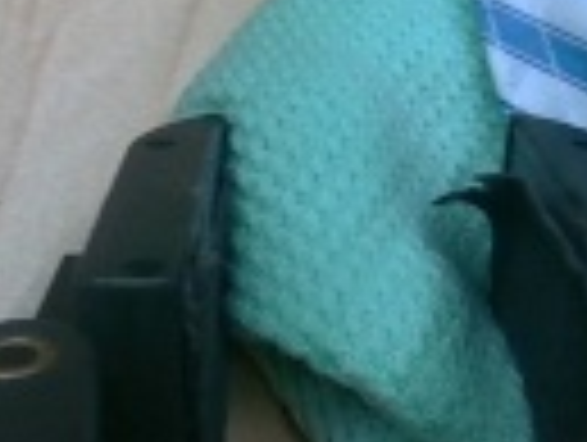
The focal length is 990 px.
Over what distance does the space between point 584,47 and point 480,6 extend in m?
0.012

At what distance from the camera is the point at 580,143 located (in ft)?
0.307

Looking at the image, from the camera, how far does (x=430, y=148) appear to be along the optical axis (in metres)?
0.102

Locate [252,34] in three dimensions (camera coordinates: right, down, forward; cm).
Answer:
(-0.4, -2.0, 10.6)

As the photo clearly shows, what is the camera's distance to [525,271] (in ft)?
0.292

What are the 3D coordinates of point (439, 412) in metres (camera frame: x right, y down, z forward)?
(0.013, 0.017, 0.090)

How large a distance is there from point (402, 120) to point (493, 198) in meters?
0.013

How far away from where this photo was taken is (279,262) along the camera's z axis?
0.094 m

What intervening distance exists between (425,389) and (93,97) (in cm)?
5.6

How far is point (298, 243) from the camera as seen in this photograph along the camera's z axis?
0.312 feet

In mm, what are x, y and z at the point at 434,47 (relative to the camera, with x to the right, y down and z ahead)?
(15, -19, 107)

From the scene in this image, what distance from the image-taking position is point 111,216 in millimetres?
82

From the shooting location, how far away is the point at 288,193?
0.319 ft

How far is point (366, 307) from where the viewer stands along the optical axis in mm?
93

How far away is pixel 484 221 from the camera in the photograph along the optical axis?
3.89 inches
